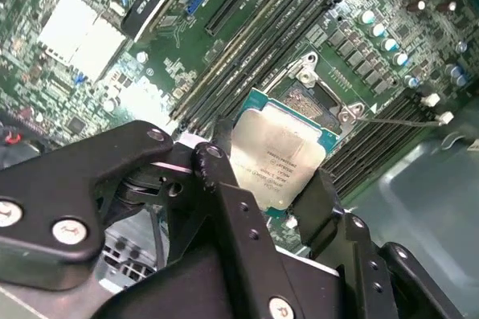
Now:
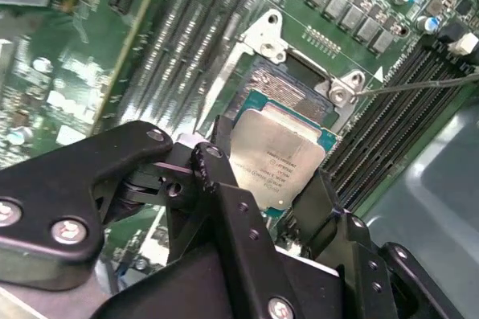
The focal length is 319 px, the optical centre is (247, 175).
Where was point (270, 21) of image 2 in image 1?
[309, 59]
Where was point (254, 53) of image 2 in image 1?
[294, 78]
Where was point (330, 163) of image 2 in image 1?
[328, 164]
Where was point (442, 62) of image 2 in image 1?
[415, 108]
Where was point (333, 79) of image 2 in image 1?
[343, 106]
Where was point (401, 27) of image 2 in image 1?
[393, 80]
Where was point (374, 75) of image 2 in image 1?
[370, 108]
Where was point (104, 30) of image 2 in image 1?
[193, 42]
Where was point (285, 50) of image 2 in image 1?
[315, 80]
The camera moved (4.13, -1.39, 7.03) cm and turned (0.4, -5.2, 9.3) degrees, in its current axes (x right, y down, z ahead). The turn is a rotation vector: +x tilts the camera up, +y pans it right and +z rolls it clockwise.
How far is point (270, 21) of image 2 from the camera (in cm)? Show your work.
In image 1: (309, 59)
Lens distortion: small
Without the rotation = (309, 59) rotated by (-0.4, 5.2, -9.3) degrees = (319, 48)
Parallax in x = 319 - 270 = 49 px
Pixels from centre = 319 - 247 = 72 px
Depth = (focal length * move right - pixels from centre * move ahead) / parallax = (319 * 4.13 - 72 * 7.03) / 49 = (1317.47 - 506.16) / 49 = 811.31 / 49 = 16.6 cm
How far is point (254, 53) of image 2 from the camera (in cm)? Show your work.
In image 1: (294, 78)
Lens distortion: small
Without the rotation = (294, 78) rotated by (-0.4, 5.2, -9.3) degrees = (307, 70)
Parallax in x = 307 - 254 = 53 px
Pixels from centre = 307 - 247 = 60 px
Depth = (focal length * move right - pixels from centre * move ahead) / parallax = (319 * 4.13 - 60 * 7.03) / 53 = (1317.47 - 421.8) / 53 = 895.67 / 53 = 16.9 cm
